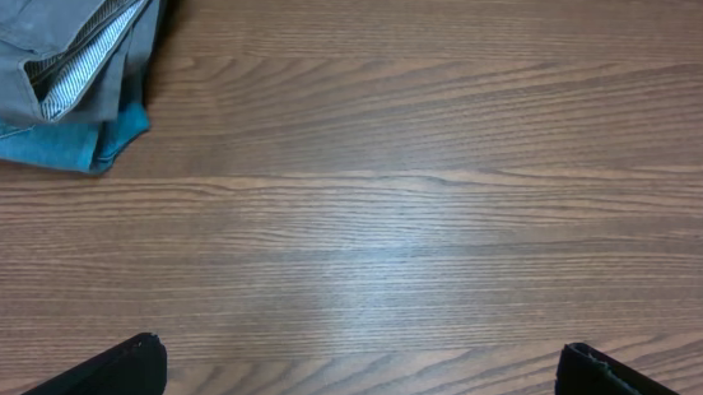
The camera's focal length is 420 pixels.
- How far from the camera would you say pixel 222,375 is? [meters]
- 0.333 m
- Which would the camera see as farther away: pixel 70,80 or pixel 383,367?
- pixel 383,367
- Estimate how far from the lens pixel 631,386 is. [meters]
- 0.069 m
